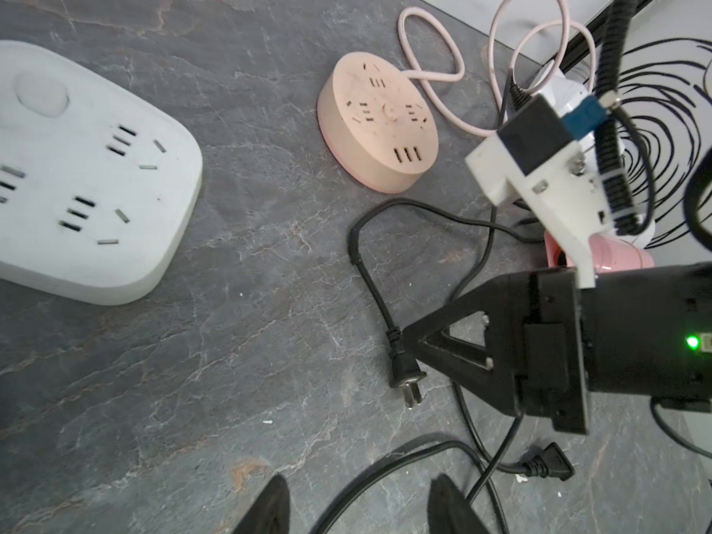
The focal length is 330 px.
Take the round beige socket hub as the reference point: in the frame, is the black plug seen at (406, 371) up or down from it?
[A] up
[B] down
[B]
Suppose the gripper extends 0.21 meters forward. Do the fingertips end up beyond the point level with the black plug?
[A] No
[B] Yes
[B]
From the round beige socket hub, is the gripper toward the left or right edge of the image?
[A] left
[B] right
[A]
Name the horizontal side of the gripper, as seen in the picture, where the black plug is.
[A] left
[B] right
[B]
